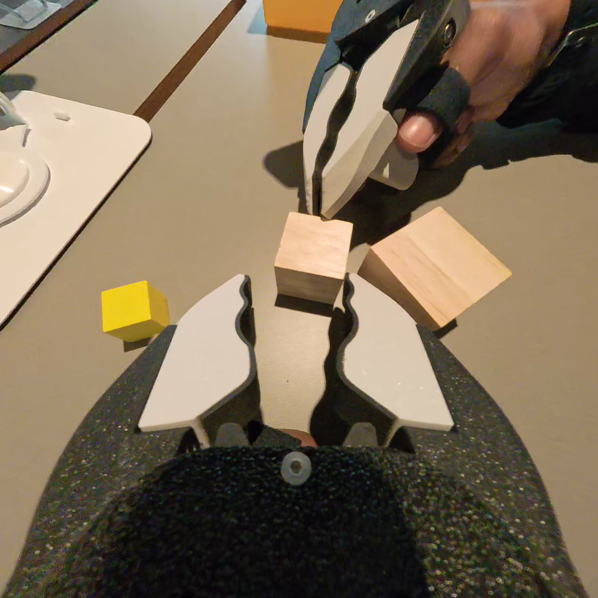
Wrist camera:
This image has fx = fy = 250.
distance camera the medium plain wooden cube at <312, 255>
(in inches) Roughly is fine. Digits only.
5
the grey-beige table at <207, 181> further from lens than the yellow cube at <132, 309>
Yes.
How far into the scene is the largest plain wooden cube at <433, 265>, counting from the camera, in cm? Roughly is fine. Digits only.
12
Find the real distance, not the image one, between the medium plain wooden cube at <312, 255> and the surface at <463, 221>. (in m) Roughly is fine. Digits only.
0.14
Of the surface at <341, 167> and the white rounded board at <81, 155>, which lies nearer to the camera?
surface at <341, 167>
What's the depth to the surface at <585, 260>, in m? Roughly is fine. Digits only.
0.19
